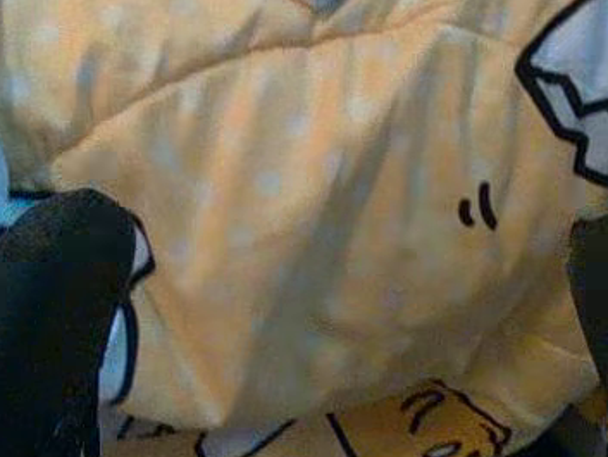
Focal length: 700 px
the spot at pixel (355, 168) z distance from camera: 303 mm
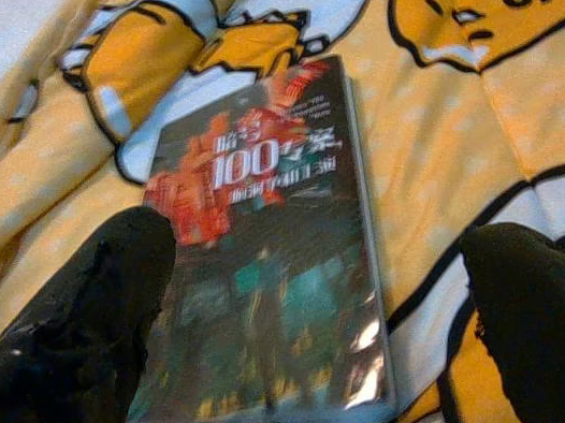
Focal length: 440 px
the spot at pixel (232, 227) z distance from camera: 227 mm
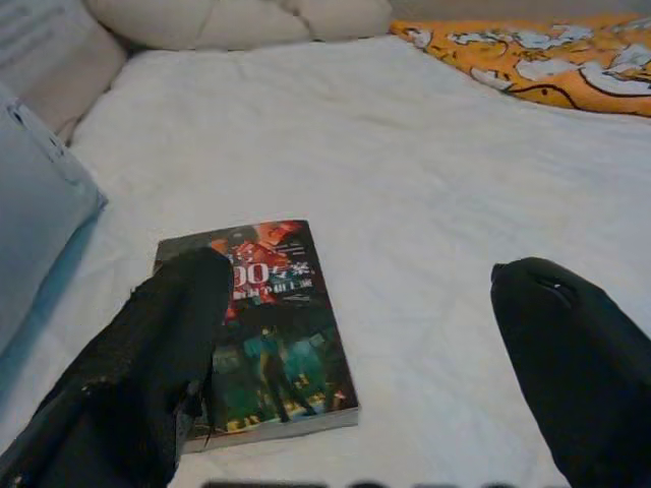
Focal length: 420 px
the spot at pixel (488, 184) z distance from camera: 499 mm
